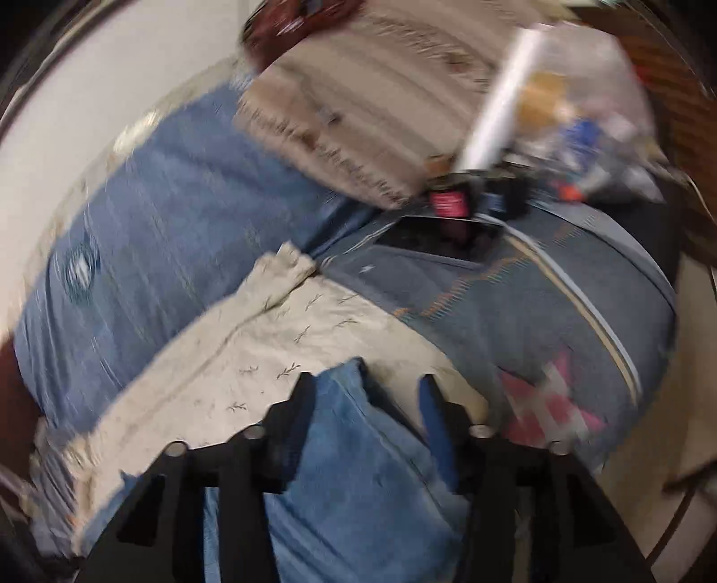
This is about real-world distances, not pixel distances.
distance the point at (538,169) to the point at (518,253)	13 centimeters
distance the point at (381,326) to the point at (166,364)	42 centimeters
distance the point at (150,210) to the point at (251,376)	42 centimeters
